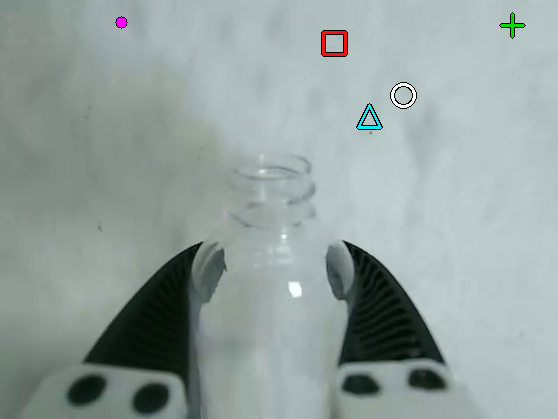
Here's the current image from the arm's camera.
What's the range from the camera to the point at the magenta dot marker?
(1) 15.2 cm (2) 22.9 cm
1
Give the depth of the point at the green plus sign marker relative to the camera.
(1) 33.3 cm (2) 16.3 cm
2
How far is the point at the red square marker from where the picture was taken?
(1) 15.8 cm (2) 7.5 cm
1
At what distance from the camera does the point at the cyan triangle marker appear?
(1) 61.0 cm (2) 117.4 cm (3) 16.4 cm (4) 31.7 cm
3
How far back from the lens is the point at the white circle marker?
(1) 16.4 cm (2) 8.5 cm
1
